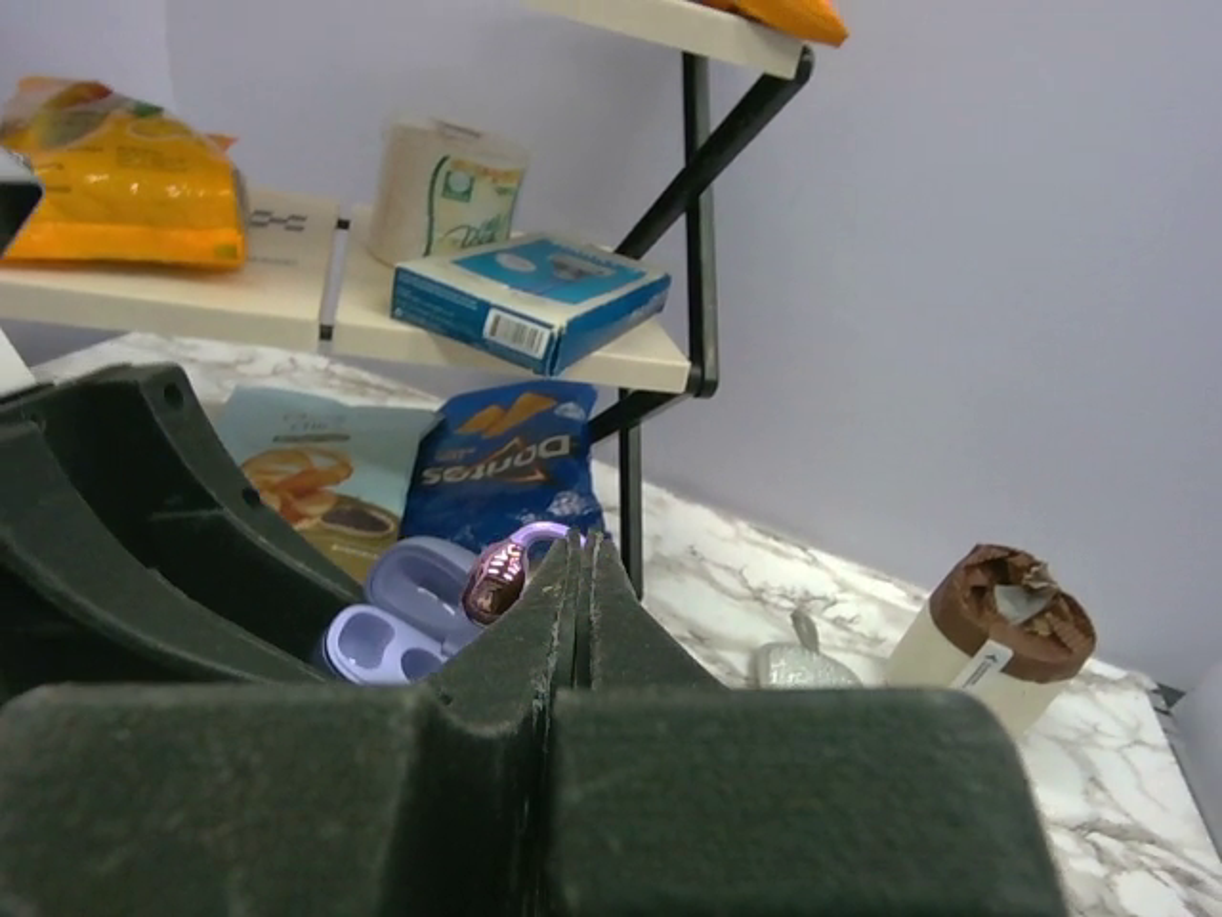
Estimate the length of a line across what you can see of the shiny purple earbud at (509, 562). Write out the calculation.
Real size ≈ 2.4 cm
Edge pixels: (468, 616), (540, 522)
Size in pixels = √((540 - 468)² + (616 - 522)²) = 118 px
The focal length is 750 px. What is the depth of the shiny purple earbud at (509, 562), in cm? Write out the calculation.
Distance = focal length · real size / size in pixels = 750 · 2.4 / 118 = 15.3 cm
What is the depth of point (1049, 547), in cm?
72.3
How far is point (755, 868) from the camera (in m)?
0.029
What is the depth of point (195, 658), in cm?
14.9
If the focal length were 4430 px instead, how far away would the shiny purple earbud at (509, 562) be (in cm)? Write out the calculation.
Distance = focal length · real size / size in pixels = 4430 · 2.4 / 118 = 90.1 cm
